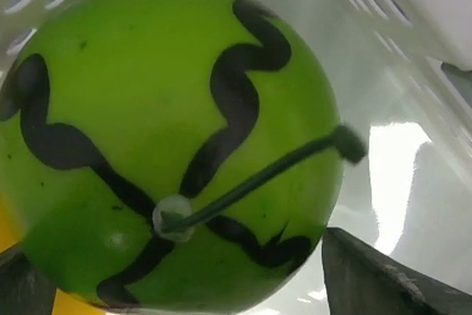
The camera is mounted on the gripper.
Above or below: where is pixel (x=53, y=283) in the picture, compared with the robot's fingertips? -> below
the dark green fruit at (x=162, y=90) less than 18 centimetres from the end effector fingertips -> yep
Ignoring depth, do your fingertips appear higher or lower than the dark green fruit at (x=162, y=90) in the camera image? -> lower
